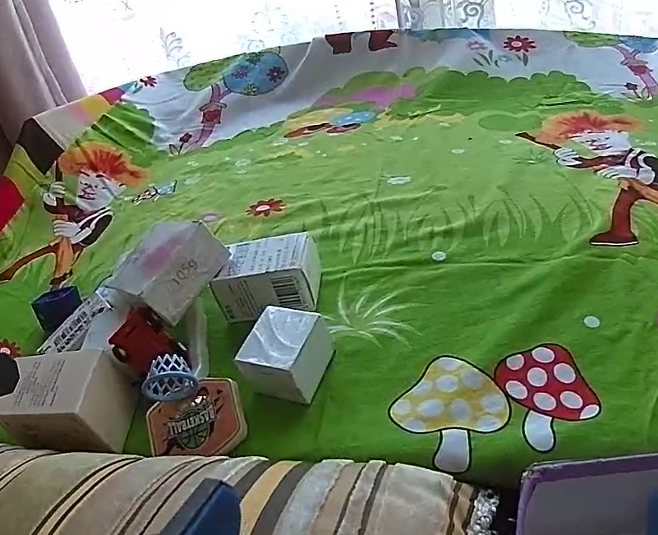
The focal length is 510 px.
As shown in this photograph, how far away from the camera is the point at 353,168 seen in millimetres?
501

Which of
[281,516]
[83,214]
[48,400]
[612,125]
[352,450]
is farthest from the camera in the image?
[83,214]

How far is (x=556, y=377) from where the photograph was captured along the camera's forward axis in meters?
0.26

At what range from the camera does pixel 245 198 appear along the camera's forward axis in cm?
50.4

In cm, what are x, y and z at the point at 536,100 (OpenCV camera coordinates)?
(23.9, -21.0, 55.4)

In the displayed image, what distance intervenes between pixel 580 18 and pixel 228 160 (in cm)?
54.4

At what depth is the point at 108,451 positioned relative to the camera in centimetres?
28.6

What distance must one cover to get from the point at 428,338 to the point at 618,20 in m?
0.64

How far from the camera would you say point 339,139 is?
0.57m

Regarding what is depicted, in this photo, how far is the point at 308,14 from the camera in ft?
2.58

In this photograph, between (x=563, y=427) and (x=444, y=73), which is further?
(x=444, y=73)

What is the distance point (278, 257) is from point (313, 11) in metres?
0.62

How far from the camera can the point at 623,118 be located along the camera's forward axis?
0.48m

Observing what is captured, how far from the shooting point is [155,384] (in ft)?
0.91

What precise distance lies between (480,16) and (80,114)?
58.9 cm

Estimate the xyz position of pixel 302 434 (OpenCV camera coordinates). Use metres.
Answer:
(-0.017, 0.091, 0.271)

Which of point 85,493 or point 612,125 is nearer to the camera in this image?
point 85,493

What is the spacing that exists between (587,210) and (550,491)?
0.782ft

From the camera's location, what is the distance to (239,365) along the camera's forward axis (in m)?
0.29

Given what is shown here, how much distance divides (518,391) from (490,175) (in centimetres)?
23.7

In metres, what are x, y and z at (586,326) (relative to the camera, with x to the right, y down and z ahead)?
(0.155, 0.034, 0.276)

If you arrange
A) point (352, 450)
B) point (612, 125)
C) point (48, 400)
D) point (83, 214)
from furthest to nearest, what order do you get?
point (83, 214)
point (612, 125)
point (48, 400)
point (352, 450)

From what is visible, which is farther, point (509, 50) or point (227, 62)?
point (227, 62)
